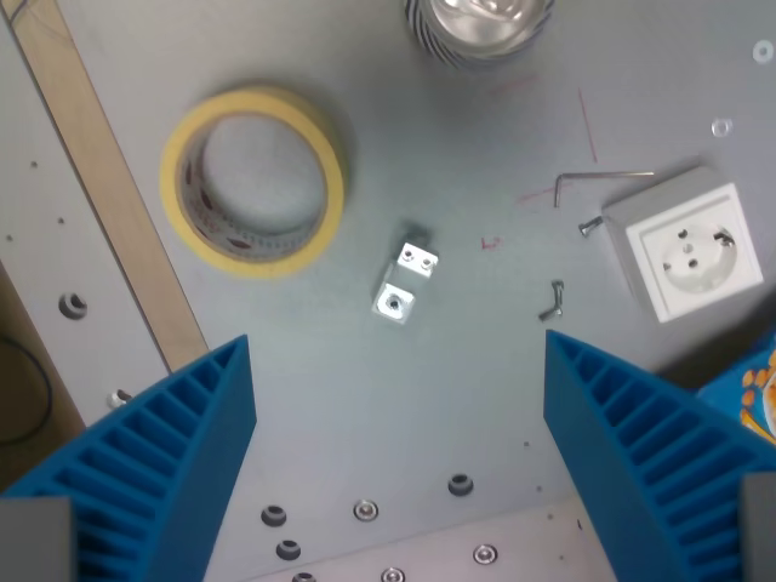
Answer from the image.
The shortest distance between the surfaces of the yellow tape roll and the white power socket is 156 millimetres.
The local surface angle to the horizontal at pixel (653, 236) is 5 deg.
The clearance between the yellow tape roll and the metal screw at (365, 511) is 195 millimetres.
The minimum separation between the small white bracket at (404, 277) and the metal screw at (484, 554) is 191 millimetres.
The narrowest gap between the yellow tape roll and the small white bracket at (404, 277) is 42 millimetres.
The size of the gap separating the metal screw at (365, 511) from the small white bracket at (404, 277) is 149 millimetres.
